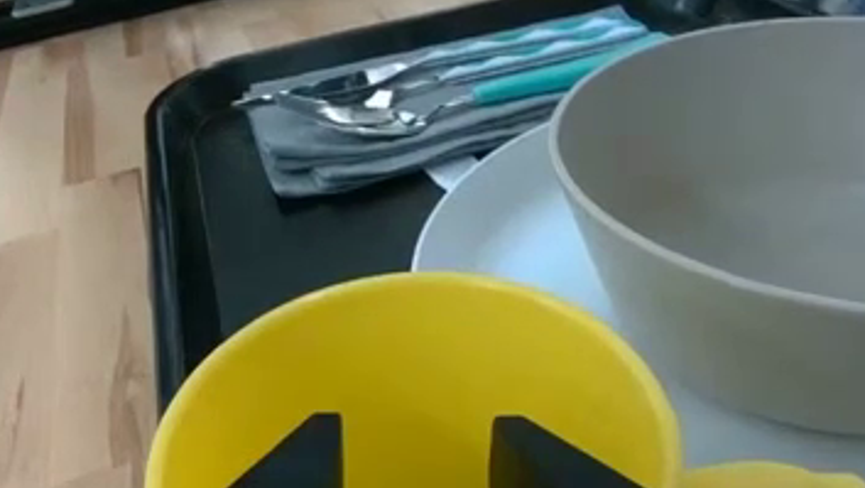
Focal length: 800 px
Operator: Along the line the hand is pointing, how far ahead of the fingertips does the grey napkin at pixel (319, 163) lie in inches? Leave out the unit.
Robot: 11.6
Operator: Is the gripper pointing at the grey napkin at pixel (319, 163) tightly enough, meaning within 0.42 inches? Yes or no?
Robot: No.
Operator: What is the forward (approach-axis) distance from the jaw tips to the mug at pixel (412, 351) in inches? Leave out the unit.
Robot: 2.8
